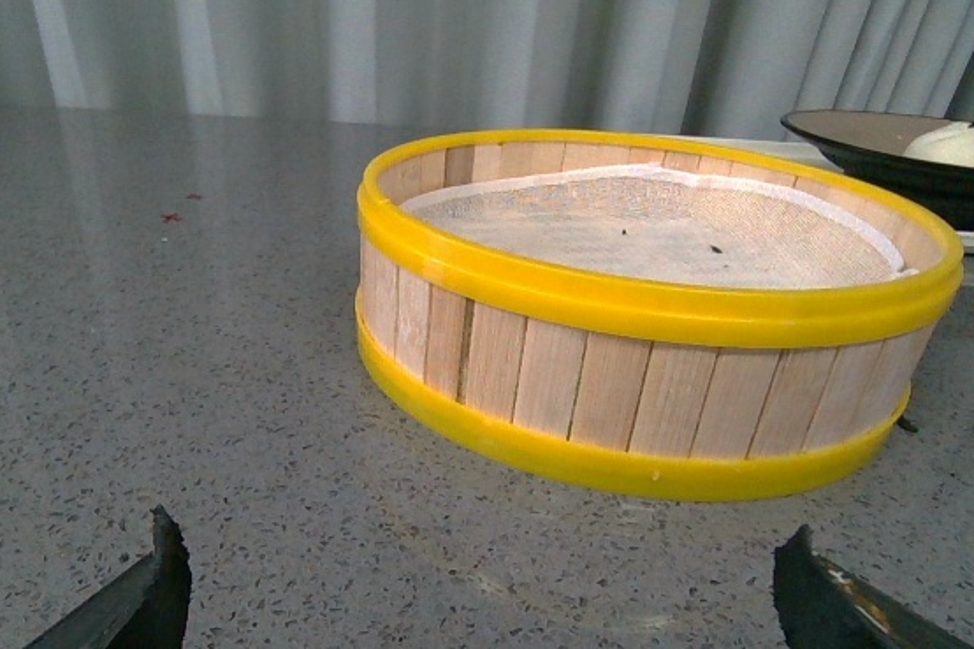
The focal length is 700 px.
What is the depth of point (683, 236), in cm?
34.5
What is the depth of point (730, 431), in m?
0.204
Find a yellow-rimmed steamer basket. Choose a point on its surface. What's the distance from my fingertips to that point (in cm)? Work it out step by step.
Where the fingertips would meet: pixel (474, 568), depth: about 10.2 cm
Yellow-rimmed steamer basket: pixel (626, 384), depth: about 19.9 cm
Ahead = object depth - fingertip depth = 19.9 - 10.2 = 9.7 cm
Right of the fingertips: about 5.2 cm
Down from the fingertips: about -3.2 cm
Distance = sqrt(ahead^2 + right^2 + down^2) = sqrt(9.7^2 + 5.2^2 + (-3.2)^2) = 11.5 cm
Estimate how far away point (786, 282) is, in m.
0.303
